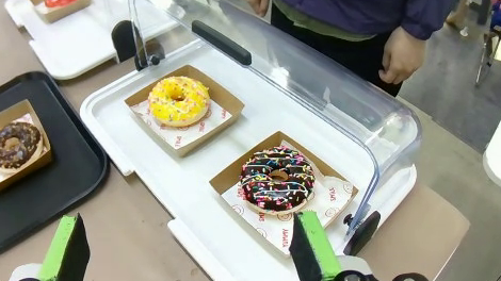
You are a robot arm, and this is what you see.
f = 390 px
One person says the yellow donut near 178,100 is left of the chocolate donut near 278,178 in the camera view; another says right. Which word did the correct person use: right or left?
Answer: left
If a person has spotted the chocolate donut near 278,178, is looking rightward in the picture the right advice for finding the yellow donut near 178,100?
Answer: no
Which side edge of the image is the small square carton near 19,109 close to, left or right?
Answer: left
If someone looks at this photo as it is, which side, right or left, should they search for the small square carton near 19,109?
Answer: left
